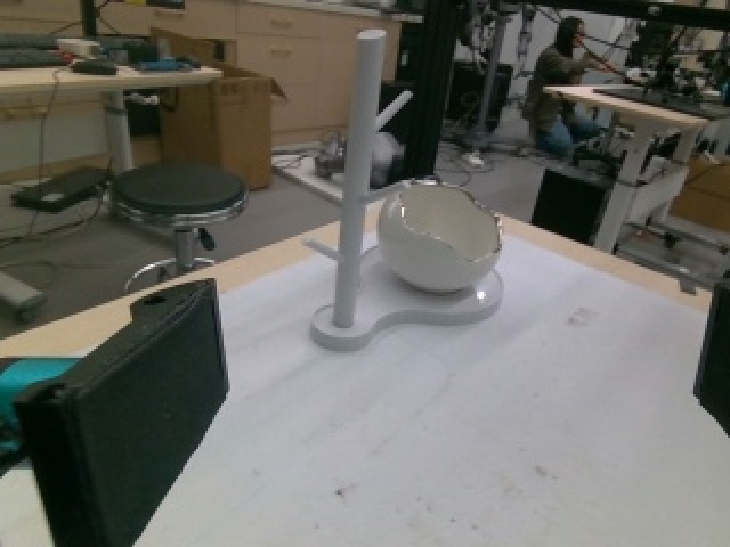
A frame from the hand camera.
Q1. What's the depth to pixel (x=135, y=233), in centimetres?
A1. About 203.3 cm from the camera.

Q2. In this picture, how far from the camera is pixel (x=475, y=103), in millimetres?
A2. Maybe 3954 mm.

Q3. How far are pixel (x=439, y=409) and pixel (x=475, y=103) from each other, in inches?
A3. I'd say 155.5 in.

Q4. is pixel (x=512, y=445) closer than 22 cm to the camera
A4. nope

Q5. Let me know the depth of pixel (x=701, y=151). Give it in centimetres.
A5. 272.2 cm.

